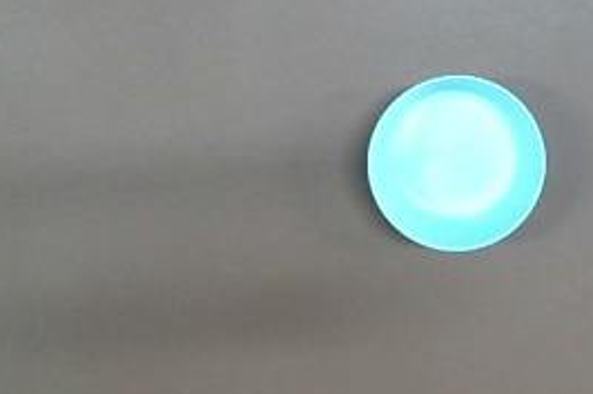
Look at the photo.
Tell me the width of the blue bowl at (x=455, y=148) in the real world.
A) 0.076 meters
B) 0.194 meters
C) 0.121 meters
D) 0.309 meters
C) 0.121 meters
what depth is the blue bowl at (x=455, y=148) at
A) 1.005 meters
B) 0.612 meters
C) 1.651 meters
B) 0.612 meters
